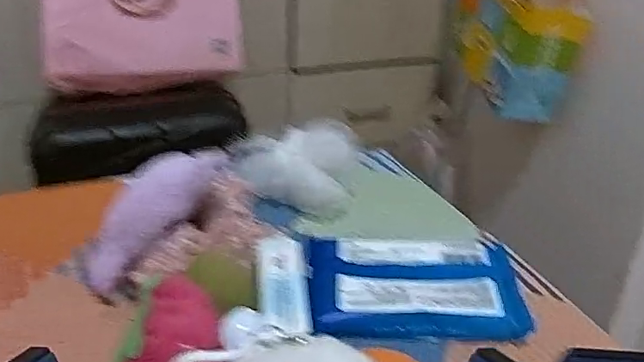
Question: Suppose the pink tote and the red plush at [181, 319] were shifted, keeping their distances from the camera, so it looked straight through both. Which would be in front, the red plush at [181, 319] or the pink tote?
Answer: The red plush.

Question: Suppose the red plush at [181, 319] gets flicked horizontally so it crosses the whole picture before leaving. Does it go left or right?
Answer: Right.

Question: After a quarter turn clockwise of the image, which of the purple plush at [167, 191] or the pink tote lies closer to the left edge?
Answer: The purple plush.

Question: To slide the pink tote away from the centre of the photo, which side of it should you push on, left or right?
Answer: Right.

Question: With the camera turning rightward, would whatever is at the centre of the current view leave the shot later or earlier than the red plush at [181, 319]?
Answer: Later.

